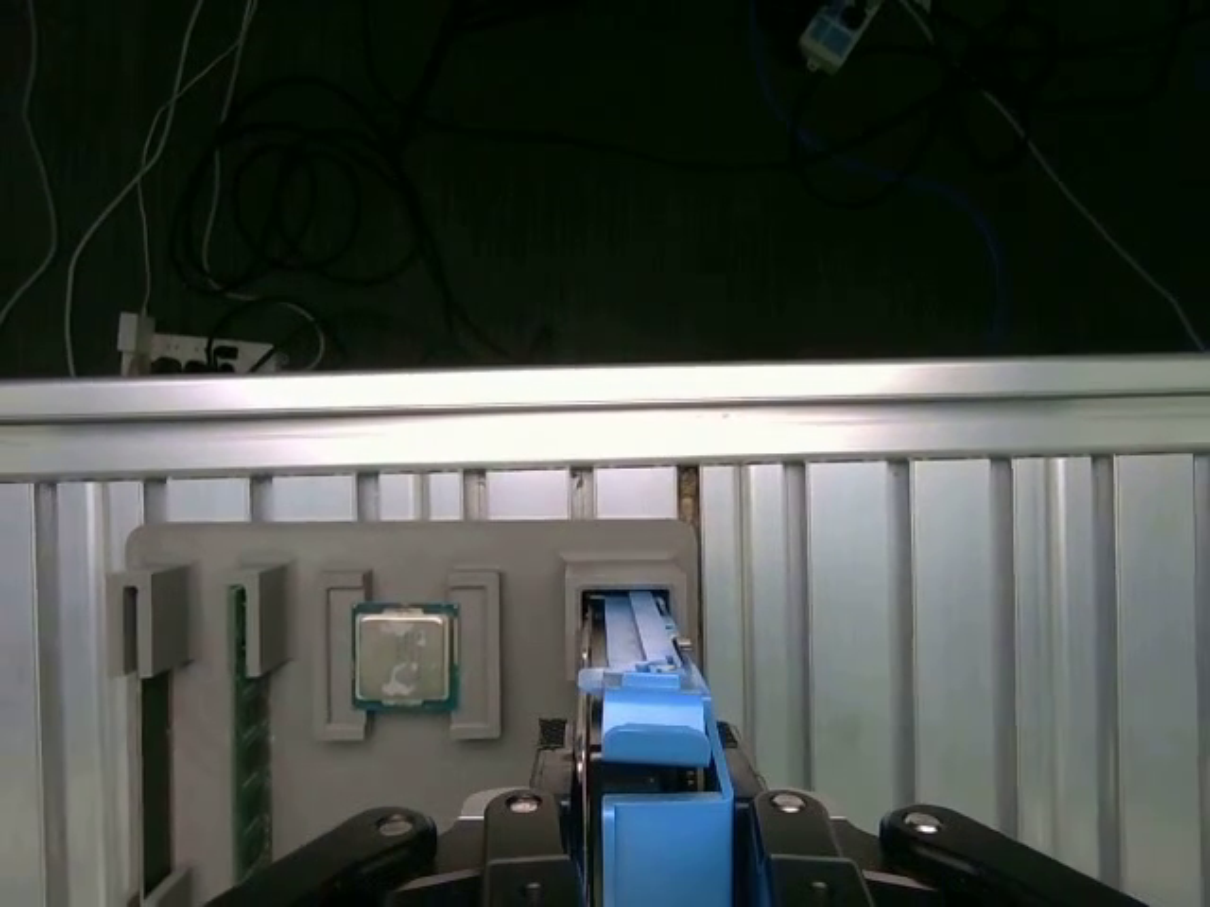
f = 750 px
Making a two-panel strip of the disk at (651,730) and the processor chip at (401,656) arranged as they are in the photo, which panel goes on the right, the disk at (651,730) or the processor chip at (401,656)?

The disk

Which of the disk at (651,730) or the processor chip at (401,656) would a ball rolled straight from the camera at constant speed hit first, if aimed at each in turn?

The disk

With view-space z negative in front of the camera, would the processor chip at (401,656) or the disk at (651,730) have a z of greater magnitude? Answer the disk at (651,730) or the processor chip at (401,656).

The processor chip

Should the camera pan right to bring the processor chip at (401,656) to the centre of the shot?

No

